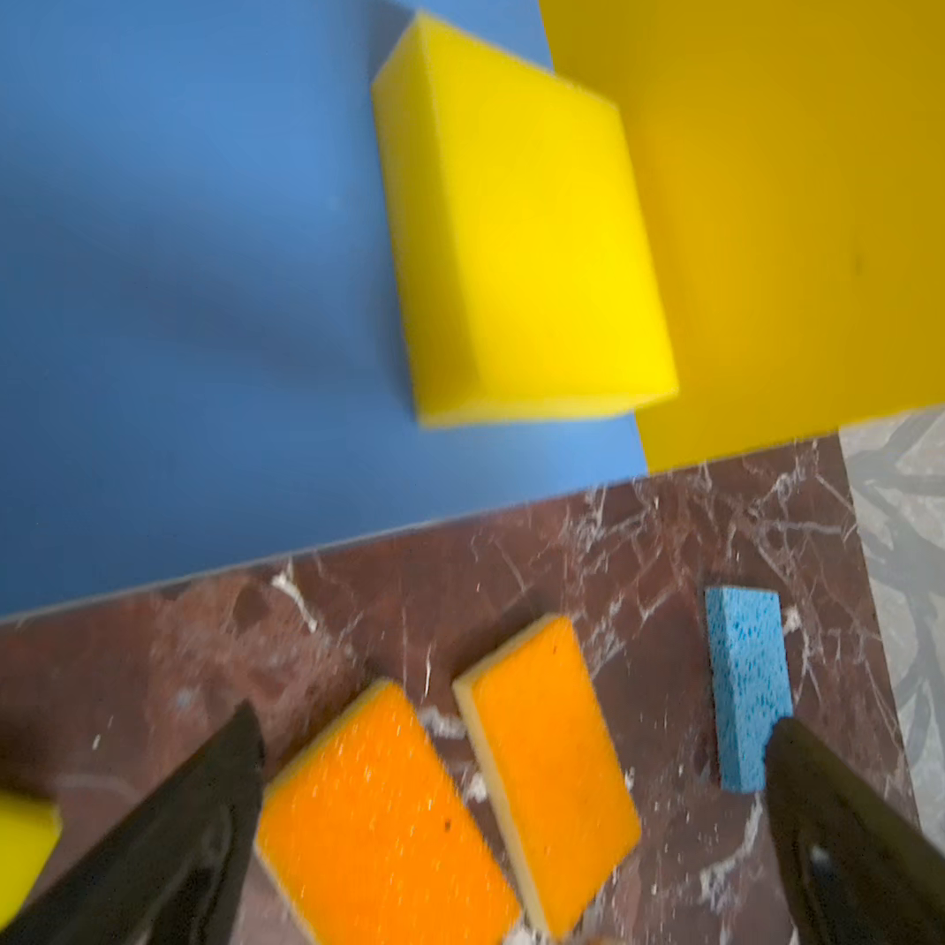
Getting the blue board near (x=35, y=343) to the light blue sponge near (x=748, y=645) means moving it which way on screen, right or left?
[A] right [B] left
A
Which way in the image, up or down, should the robot move the blue board near (x=35, y=343) to put it at the light blue sponge near (x=748, y=645)?
[A] down [B] up
A
Will moving the gripper forward by 4 cm undershoot the orange sponge near (x=371, y=847) at the fingertips?
[A] Yes [B] No
A
